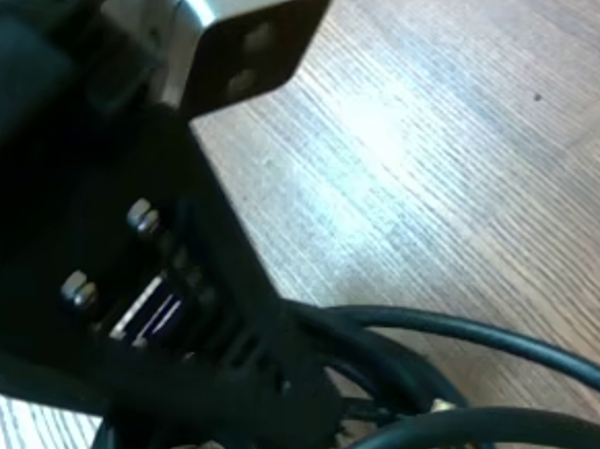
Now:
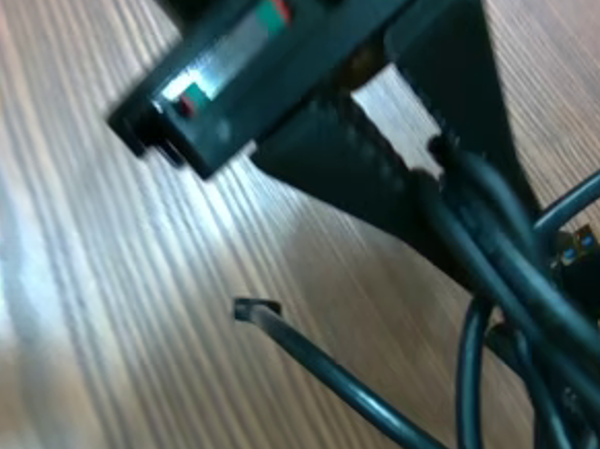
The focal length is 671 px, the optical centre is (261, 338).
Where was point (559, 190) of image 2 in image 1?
[503, 269]
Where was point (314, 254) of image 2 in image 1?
hidden
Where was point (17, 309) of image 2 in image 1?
out of view
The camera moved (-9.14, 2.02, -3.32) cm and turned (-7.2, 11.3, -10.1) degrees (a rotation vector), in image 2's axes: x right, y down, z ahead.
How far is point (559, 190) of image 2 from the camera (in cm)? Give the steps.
Same point in image 1: (503, 269)
Lens distortion: small
Without the rotation = (503, 269) rotated by (7.2, -11.3, 10.1) degrees = (380, 219)
Parallax in x = 380 - 559 = -179 px
Pixels from centre = 380 - 261 = 119 px
Depth = (focal length * move right - pixels from centre * move ahead) / parallax = (671 * (-9.14) - 119 * (-3.32)) / (-179) = (-6132.94 - (-395.08)) / (-179) = -5737.86 / (-179) = 32.1 cm
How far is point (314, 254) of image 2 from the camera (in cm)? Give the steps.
Same point in image 1: hidden, so can't triangulate
Estimated depth ≈ 32.7 cm
